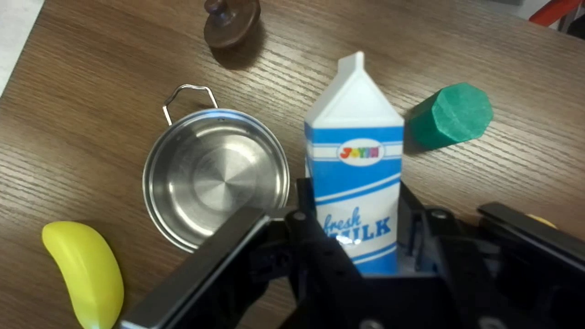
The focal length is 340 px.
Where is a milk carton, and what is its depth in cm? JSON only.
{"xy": [354, 124], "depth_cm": 14.7}
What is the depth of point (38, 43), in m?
0.272
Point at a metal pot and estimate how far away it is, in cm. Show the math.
Pixel: (216, 167)
Endpoints: (143, 189), (267, 128)
Size in the image = √((267 − 143)² + (189 − 128)²) = 138 px
True size ≈ 9.5 cm
Depth = focal length × true size / size in the image = 340 × 9.5 / 138 = 23.4 cm
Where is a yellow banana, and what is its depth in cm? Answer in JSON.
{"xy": [78, 248], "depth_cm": 23.2}
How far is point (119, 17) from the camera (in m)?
0.272
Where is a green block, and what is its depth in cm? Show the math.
Pixel: (454, 114)
Endpoints: (442, 88), (458, 142)
Size in the image = √((458 − 442)² + (142 − 88)²) = 56 px
True size ≈ 3.7 cm
Depth = focal length × true size / size in the image = 340 × 3.7 / 56 = 22.5 cm
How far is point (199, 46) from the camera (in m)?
0.269
